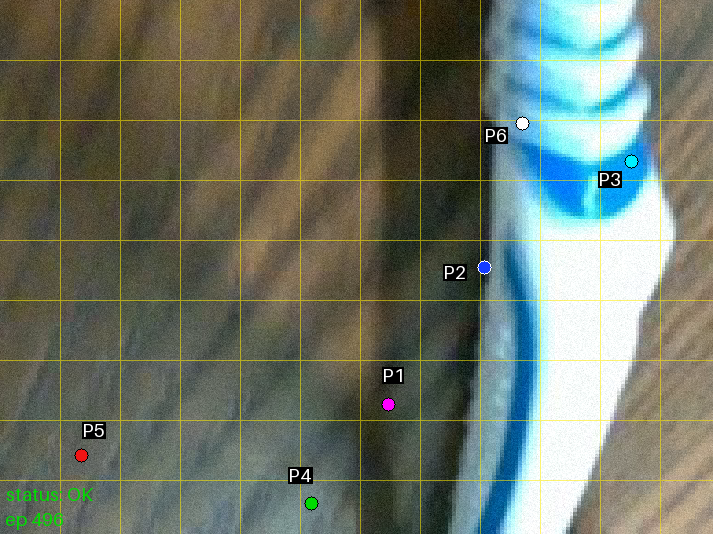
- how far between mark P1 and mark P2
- 1.5 cm
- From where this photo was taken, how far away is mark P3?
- 6.6 cm
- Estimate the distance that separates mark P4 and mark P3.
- 4.3 cm
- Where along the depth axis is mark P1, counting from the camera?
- 8.4 cm
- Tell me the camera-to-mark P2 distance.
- 7.6 cm
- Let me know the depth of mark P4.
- 9.1 cm
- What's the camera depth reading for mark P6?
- 6.4 cm
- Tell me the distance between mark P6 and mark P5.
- 4.8 cm
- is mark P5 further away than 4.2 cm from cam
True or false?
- True
